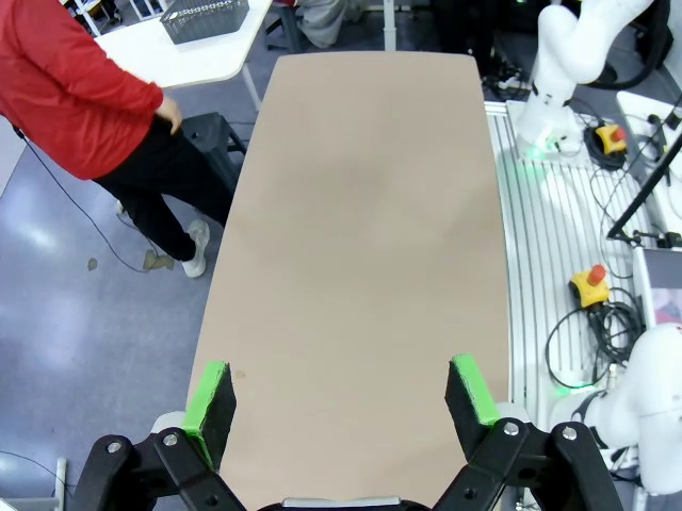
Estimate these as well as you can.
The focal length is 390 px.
Operator: how far between the spot at column 551, row 341 and the basket at pixel column 203, row 16
Use cm. Leave out the unit.
Robot: 149.7
Operator: What's the camera's distance to the bare beige table at pixel column 361, row 245 (cm)? Leave out the unit.
Robot: 78.0
Operator: Which is the more faraway one, the spot at column 478, row 111 or the basket at pixel column 203, row 16?
Robot: basket at pixel column 203, row 16
Operator: how far away is the spot at column 129, row 78 from the camera in this shot
Use cm. Leave out the unit.
Robot: 80.2
Operator: Estimate the distance between the camera and the spot at column 578, row 401. Use cm. Leave out the unit.
Robot: 62.8
Operator: Tell me the distance between the spot at column 478, row 111 and the bare beige table at pixel column 361, row 245. Use cm. Leave out the unit.
Robot: 49.0
